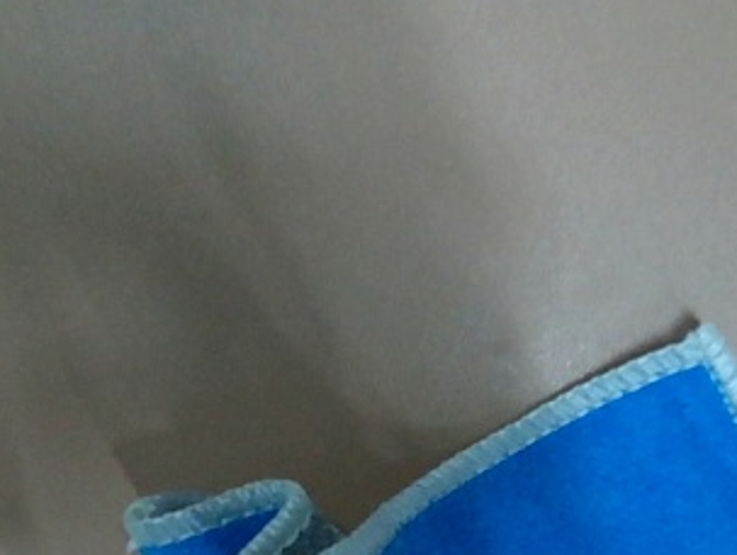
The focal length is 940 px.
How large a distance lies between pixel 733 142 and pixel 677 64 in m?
0.020

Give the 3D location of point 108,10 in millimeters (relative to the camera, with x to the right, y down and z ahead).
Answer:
(-52, -53, 192)

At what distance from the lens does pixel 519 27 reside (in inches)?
7.58

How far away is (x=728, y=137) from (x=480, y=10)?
0.186 feet

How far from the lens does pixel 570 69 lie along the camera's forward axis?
19.3cm

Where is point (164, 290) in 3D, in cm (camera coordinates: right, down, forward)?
(-4.2, 0.3, 19.3)

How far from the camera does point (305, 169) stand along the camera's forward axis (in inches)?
7.59

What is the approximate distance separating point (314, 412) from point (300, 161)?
0.168ft

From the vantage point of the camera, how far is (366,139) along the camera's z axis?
0.193 meters

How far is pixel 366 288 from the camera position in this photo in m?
0.193

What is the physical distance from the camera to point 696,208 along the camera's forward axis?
0.194 metres

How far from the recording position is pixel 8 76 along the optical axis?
0.629 feet

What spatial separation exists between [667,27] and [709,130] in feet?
0.073

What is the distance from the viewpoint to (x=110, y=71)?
192 mm

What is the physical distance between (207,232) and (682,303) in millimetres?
98

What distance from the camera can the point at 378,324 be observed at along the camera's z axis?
194mm

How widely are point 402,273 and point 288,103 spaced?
1.63 inches

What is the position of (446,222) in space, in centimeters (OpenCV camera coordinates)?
(1.6, -1.1, 19.3)
